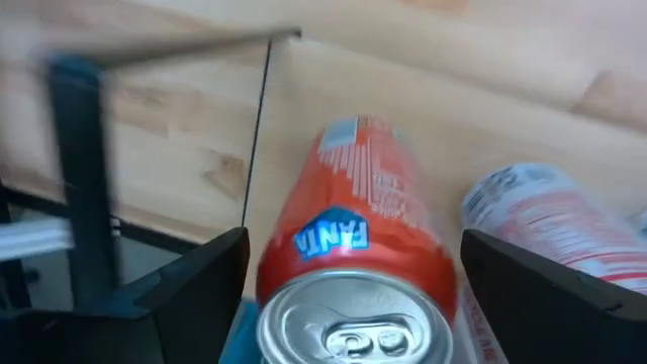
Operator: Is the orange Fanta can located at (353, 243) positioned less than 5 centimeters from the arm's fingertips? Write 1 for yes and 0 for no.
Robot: 1
